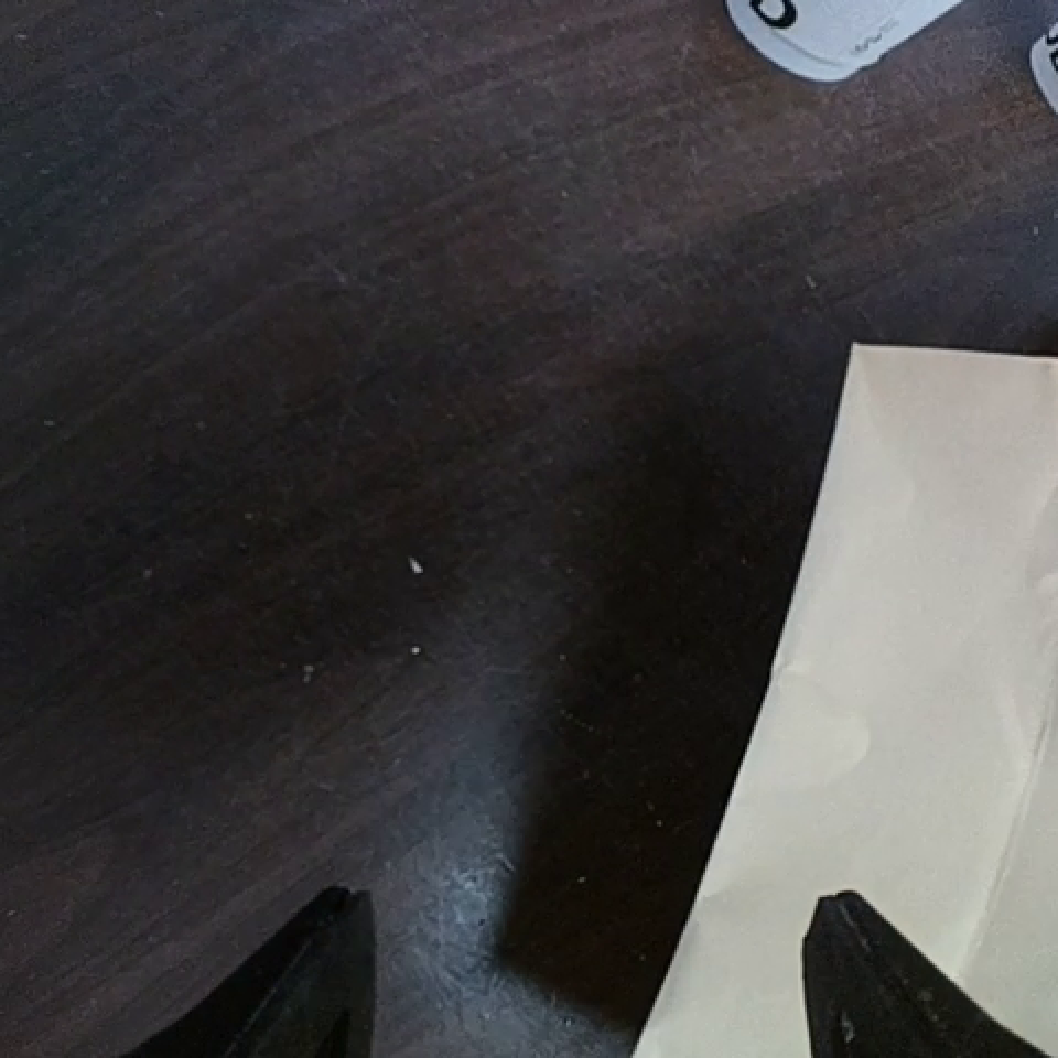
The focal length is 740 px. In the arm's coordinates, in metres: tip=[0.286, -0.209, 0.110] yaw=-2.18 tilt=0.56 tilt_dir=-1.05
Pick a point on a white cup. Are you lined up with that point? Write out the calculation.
White cup: pixel (816, 38)
Going straight down, the gripper lands at: (495, 778)
Error right in the picture ≈ 0.097 m
Error up in the picture ≈ 0.233 m
Picture right, in the arm's axes = (cos(yaw), sin(yaw)) = (cos(-2.18), sin(-2.18)) = (-0.572, -0.820)
Picture up, in the arm's axes = (-sin(yaw), cos(yaw)) = (0.820, -0.572)
Move = error right × picture right + error up × picture up = 0.097 × (-0.572, -0.820) + 0.233 × (0.820, -0.572) = (0.136, -0.213) m
Target = tip + move = (0.286, -0.209) + (0.136, -0.213) = (0.422, -0.422) m
Distance to move = √(0.136² + (-0.213)²) = 0.253 m
Lined up (within 0.02 m)? 0.253 ≥ 0.02, so no
